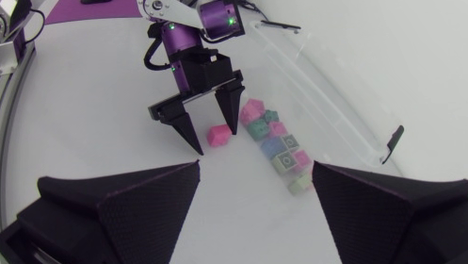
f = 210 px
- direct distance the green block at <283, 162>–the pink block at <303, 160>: 0.057 meters
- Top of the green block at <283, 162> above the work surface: 0.018 meters
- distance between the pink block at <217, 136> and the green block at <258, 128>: 0.089 meters
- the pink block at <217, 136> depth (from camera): 0.332 meters
